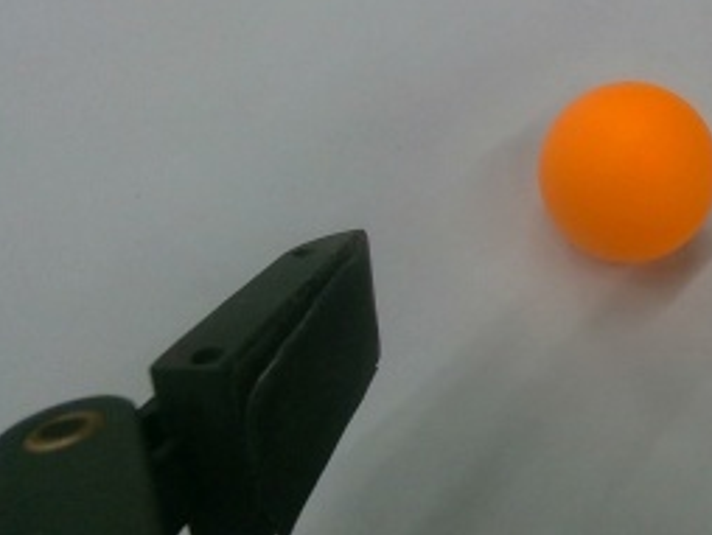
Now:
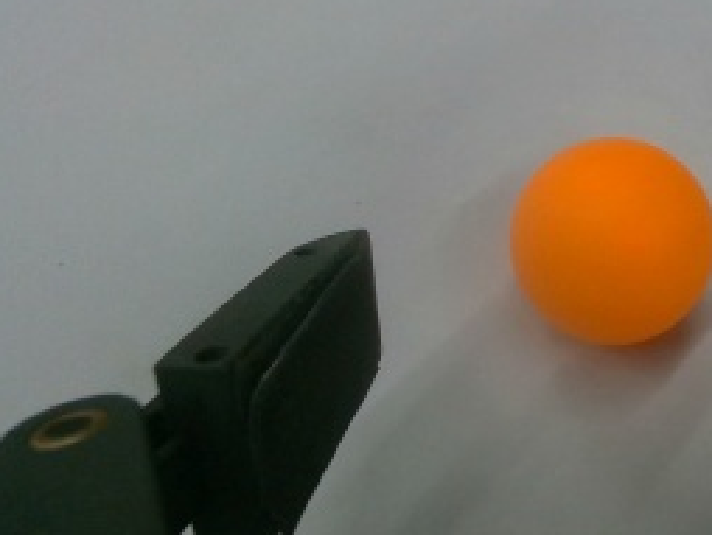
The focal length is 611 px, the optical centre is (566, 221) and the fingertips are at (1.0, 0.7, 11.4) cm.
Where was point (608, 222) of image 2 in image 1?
[626, 150]
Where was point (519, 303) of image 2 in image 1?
[545, 231]
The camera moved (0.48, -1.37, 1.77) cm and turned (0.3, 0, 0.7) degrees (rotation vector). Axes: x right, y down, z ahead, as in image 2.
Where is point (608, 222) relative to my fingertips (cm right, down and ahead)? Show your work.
Match in image 1: (626, 150)
Lens distortion: small
Without the rotation = (626, 150) rotated by (-0.3, 0, -0.7) degrees = (625, 153)
Disparity in y = 153 - 222 = -69 px
Pixels from centre = 153 - 221 = -68 px
Depth = (focal length * move down - pixels from centre * move ahead) / disparity = (611 * (-1.37) - (-68) * 1.77) / (-69) = (-837.07 - (-120.36)) / (-69) = -716.71 / (-69) = 10.4 cm
Right of the camera = (x - centre x) * depth / focal length = (608 - 566) * 10.4 / 611 = 0.7 cm
Down from the camera = (y - centre y) * depth / focal length = (222 - 221) * 10.4 / 611 = 0.0 cm
From the fingertips = (right, down, depth) - fingertips = (0.7, 0.0, 10.4) - (1.0, 0.7, 11.4) = (-0.3, -0.7, -1.0) cm
Between the fingers? yes
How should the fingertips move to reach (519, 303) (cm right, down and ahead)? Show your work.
Match in image 1: (545, 231)
Lens distortion: small
Without the rotation = (545, 231) rotated by (-0.3, 0, -0.7) degrees = (545, 234)
Disparity in y = 234 - 303 = -69 px
Pixels from centre = 234 - 221 = 13 px
Depth = (focal length * move down - pixels from centre * move ahead) / disparity = (611 * (-1.37) - 13 * 1.77) / (-69) = (-837.07 - 23.01) / (-69) = -860.08 / (-69) = 12.5 cm
Right of the camera = (x - centre x) * depth / focal length = (519 - 566) * 12.5 / 611 = -1.0 cm
Down from the camera = (y - centre y) * depth / focal length = (303 - 221) * 12.5 / 611 = 1.7 cm
From the fingertips = (right, down, depth) - fingertips = (-1.0, 1.7, 12.5) - (1.0, 0.7, 11.4) = (-2.0, 1.0, 1.1) cm
Between the fingers? maybe
